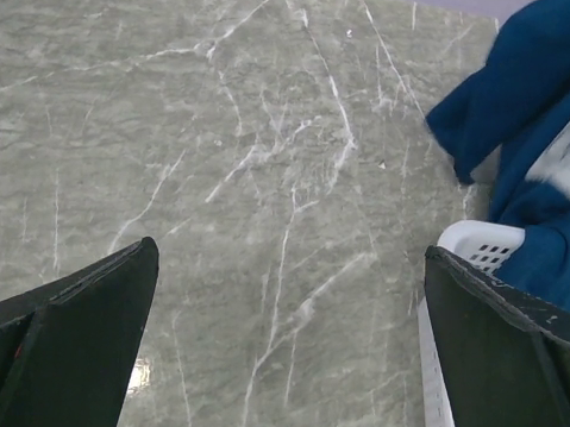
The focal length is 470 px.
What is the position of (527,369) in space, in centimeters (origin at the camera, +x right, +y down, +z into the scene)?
(4.2, 2.7, 7.8)

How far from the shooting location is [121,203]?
40.3 centimetres

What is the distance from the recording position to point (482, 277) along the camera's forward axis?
111 millimetres

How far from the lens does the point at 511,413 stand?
8.5 centimetres

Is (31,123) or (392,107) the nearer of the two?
(31,123)

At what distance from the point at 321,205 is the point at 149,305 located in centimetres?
32.6

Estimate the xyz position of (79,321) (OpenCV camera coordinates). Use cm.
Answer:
(-4.4, 2.3, 10.2)

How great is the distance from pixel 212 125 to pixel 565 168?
0.339m

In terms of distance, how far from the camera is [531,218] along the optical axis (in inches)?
17.23

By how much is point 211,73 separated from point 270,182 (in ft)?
0.464

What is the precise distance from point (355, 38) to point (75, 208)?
0.394 m

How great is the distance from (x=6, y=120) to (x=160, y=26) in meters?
0.187

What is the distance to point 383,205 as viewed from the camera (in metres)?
0.479

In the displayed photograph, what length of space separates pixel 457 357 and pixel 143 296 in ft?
0.293

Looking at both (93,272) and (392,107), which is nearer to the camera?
(93,272)

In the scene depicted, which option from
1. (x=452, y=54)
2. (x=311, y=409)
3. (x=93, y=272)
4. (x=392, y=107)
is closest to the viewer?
(x=93, y=272)

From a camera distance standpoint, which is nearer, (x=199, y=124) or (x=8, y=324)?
(x=8, y=324)

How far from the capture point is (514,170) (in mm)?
441

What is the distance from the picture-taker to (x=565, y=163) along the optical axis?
0.414m

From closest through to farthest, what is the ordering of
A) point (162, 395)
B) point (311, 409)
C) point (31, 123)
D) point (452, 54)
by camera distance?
point (162, 395), point (311, 409), point (31, 123), point (452, 54)

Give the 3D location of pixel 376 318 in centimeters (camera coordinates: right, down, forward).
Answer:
(8.3, 9.4, 42.0)

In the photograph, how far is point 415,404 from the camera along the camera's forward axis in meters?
0.394

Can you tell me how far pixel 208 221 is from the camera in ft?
1.369
